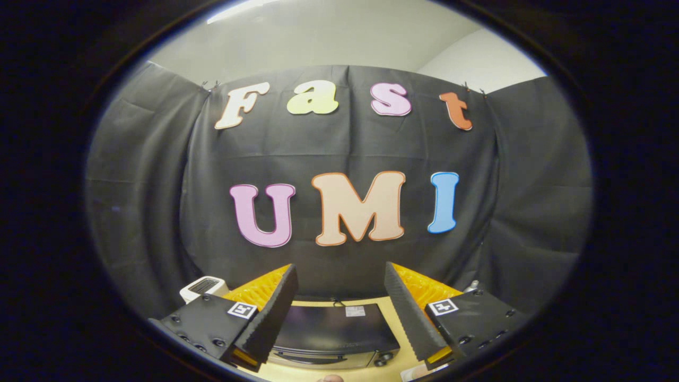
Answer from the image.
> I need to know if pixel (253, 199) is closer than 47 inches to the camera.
yes
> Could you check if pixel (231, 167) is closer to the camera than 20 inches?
no
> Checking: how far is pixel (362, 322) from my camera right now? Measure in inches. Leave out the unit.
13.9
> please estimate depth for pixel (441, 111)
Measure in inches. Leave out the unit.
28.9
